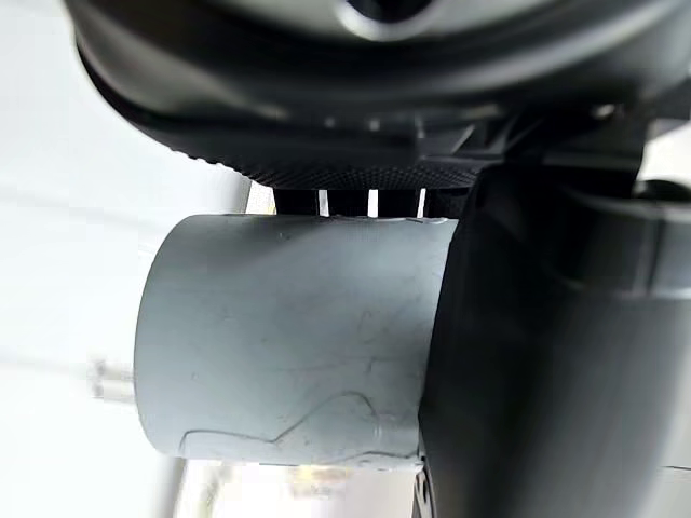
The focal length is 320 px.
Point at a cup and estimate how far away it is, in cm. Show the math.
Location: (282, 336)
Opposite edges: (290, 464), (296, 218)
Apparent size = sqrt((296 - 290)^2 + (464 - 218)^2) = 246 px
Actual size: about 6.0 cm
Distance = focal length * actual size / apparent size = 320 * 6.0 / 246 = 7.8 cm
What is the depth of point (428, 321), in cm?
7.1
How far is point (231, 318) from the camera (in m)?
0.074
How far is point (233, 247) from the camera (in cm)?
8.1
